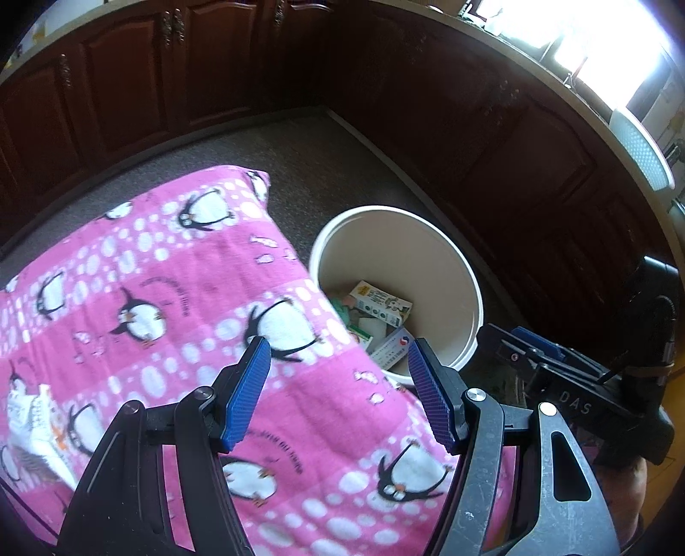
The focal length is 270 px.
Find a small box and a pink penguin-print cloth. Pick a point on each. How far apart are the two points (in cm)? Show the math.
Small box: pixel (372, 300), depth ≈ 52.1 cm
Pink penguin-print cloth: pixel (153, 298), depth ≈ 17.5 cm
Offset across the image ≈ 21.6 cm
Depth offset = 52.1 - 17.5 = 34.6 cm
Distance = √(offset across the image² + depth offset²) = √(21.6² + 34.6²) = 40.8 cm
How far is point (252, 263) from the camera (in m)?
0.21
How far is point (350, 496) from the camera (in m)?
0.13
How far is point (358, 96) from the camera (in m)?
1.06
